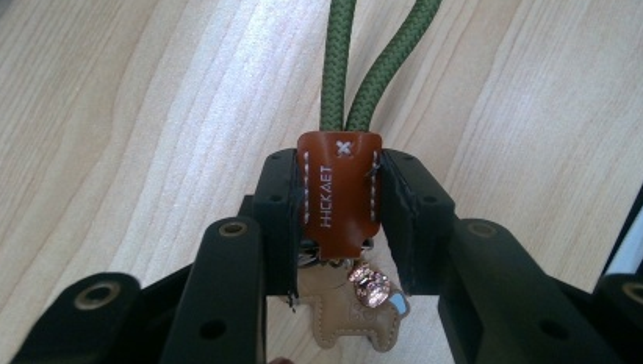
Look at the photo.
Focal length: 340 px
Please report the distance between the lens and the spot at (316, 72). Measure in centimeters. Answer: Looks like 14.5 centimeters.
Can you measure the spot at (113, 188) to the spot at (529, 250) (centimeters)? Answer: Close to 18.4 centimeters.
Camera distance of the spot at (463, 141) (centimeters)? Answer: About 15.2 centimeters.
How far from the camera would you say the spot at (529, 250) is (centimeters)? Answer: Estimated at 15.5 centimeters.
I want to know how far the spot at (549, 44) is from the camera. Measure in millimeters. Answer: Around 154 millimeters.
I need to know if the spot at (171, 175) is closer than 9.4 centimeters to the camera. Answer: No
